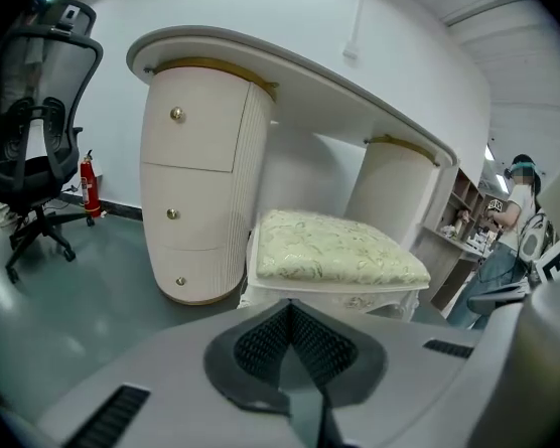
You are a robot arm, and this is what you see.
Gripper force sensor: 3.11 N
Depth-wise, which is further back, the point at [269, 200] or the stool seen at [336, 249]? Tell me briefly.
The point at [269, 200].
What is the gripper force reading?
3.11 N
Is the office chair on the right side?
No, it's on the left.
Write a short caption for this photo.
A cream dressing table and a cushioned stool seen from a robot's gripper camera, with a person in the background.
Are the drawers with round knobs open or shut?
The drawers are shut.
